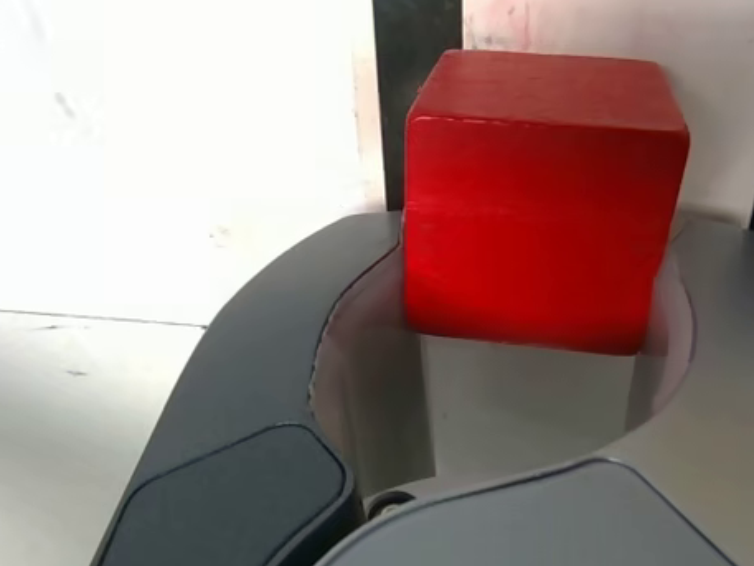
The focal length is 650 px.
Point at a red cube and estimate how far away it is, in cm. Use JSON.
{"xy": [541, 203], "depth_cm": 9.6}
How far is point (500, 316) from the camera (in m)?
0.106
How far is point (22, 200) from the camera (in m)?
0.168
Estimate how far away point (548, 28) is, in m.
0.126
